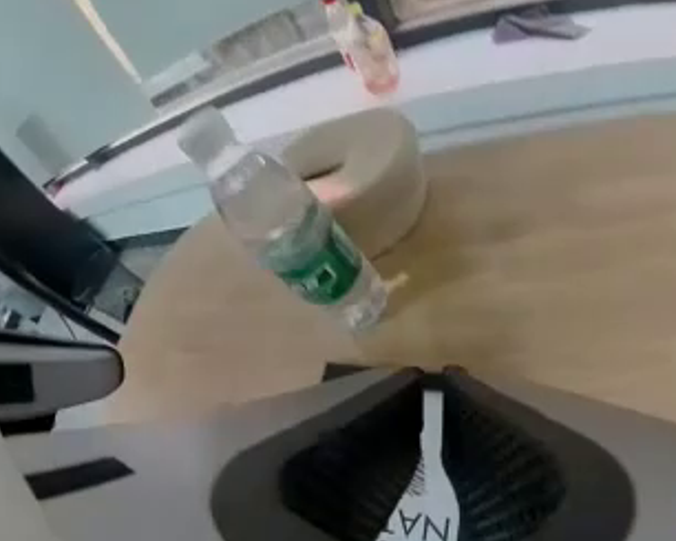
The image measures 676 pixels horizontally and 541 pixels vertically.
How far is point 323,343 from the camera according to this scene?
0.369m

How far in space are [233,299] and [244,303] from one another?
0.026 m

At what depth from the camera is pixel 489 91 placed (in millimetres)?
619

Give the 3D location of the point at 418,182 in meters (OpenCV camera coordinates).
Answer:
(0.088, -0.097, 0.356)

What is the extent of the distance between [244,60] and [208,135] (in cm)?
123.1

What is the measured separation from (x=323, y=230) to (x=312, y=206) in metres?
0.021

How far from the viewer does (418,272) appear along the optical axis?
35.0cm

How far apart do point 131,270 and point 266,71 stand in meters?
1.368

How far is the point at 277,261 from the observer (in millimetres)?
260

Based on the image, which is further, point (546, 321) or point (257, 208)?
point (546, 321)

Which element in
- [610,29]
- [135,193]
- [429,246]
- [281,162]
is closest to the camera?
[429,246]

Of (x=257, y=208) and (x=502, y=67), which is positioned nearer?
(x=257, y=208)

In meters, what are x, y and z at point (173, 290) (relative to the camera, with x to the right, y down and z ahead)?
(-0.278, 0.040, 0.577)

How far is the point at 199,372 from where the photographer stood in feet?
1.470

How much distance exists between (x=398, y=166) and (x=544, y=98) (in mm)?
558

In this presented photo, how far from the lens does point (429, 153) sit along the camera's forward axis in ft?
1.427

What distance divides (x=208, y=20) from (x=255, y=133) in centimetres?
41.3

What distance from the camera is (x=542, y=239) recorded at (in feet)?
0.964

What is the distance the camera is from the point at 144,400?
480 mm

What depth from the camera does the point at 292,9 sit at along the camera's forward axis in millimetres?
933

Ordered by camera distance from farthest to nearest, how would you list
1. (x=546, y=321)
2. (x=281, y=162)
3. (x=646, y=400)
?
(x=281, y=162)
(x=546, y=321)
(x=646, y=400)

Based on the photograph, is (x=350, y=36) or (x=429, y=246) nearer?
(x=429, y=246)

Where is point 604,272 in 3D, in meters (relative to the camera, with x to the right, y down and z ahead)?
(0.238, 0.013, 0.246)
